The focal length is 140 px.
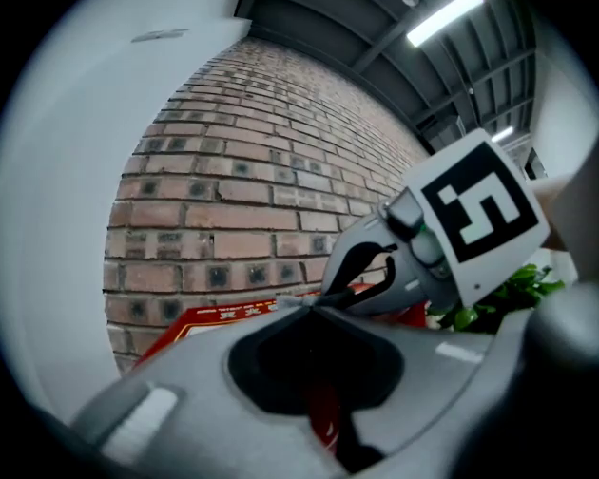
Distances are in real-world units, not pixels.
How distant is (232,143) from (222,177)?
10.9 centimetres

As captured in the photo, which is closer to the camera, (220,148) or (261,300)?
(261,300)

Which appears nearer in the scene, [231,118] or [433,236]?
[433,236]

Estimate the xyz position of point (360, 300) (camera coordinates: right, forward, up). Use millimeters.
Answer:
(59, 127, -60)

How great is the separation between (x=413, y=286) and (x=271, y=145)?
43.5 cm

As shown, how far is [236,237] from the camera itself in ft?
0.90

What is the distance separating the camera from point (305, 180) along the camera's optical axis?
0.38 m

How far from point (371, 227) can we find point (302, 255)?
0.707ft

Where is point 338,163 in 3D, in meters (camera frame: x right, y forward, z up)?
(0.140, 0.465, 0.269)

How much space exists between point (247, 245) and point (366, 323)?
25.4cm

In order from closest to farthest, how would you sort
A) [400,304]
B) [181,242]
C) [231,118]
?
[400,304]
[181,242]
[231,118]

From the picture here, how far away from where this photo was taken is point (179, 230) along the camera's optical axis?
22.7 cm

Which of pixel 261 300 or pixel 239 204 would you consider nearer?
pixel 261 300

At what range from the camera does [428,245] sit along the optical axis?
0.08 m

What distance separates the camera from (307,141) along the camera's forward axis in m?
0.42

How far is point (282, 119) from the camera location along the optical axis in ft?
1.33

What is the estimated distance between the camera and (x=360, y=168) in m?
0.52

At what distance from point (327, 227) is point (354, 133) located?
57.7 centimetres

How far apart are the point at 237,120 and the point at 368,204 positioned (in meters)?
0.51

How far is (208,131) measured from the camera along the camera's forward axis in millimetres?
286

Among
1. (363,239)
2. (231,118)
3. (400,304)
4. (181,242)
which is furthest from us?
(231,118)

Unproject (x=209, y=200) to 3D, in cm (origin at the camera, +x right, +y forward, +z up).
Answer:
(-18.5, 26.3, 8.1)

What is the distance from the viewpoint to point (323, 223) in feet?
1.22
